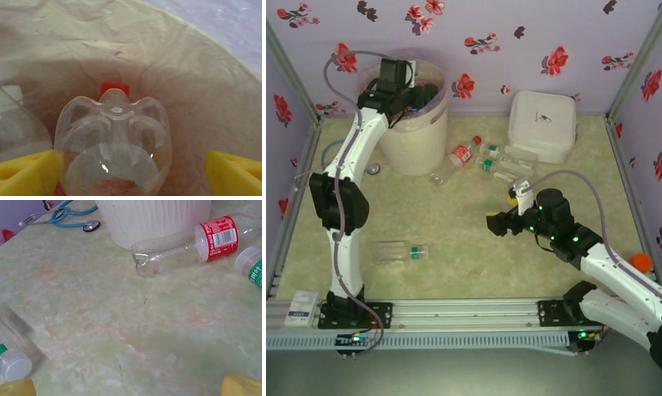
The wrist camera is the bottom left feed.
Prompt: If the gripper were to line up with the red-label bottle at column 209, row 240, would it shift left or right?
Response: Right.

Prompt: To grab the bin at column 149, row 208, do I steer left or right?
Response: Right.

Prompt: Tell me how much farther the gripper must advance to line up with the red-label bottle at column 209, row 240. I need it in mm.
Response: Approximately 263 millimeters.

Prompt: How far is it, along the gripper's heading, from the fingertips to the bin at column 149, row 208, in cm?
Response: Approximately 30.3 centimeters.

